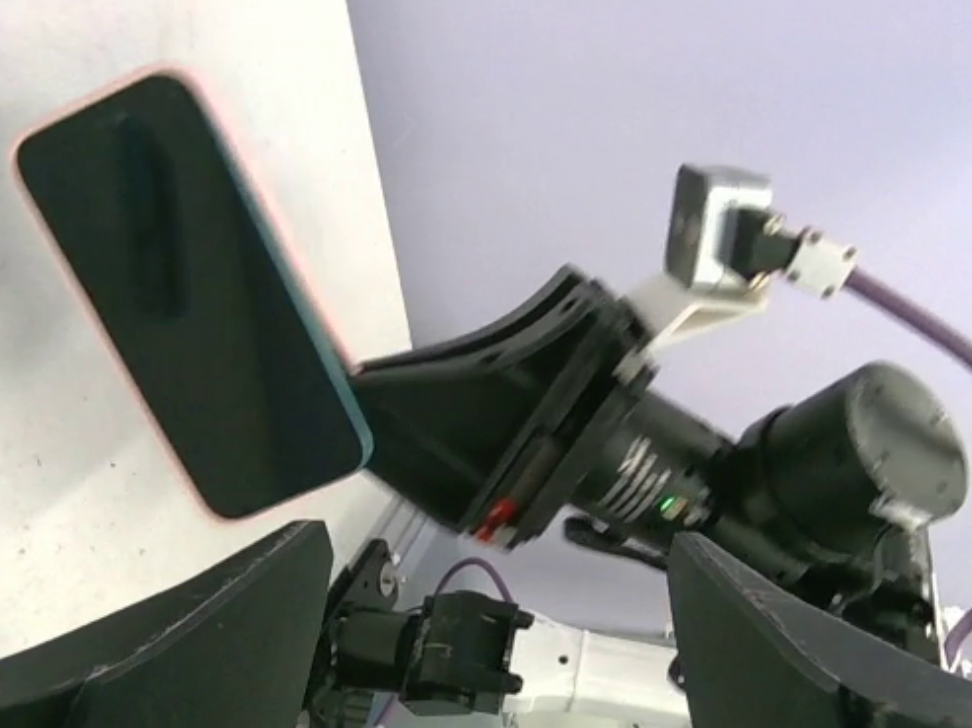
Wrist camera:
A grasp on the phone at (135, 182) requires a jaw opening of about 6.7 centimeters.
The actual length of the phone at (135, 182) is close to 14.2 centimeters.
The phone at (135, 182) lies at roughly 24.6 centimeters from the camera.
